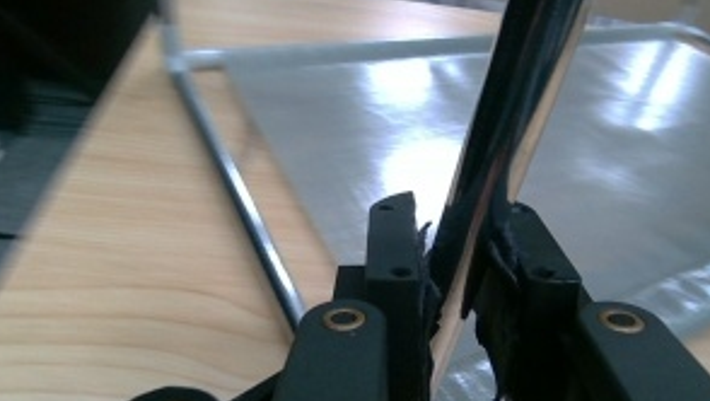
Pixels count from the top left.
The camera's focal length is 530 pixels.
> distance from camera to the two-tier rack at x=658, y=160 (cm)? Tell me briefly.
Seen from the camera, the two-tier rack at x=658, y=160 lies at a depth of 31.0 centimeters.
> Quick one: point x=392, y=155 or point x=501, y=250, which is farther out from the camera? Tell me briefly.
As for point x=501, y=250 and point x=392, y=155, the farther away is point x=392, y=155.
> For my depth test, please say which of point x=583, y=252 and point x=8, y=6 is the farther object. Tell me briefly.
Comparing point x=8, y=6 and point x=583, y=252, the more distant object is point x=8, y=6.
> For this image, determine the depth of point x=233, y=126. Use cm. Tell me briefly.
Point x=233, y=126 sits 28.1 centimeters from the camera.
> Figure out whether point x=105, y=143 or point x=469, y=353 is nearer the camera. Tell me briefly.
Depth-wise, of point x=469, y=353 and point x=105, y=143, the nearer is point x=469, y=353.
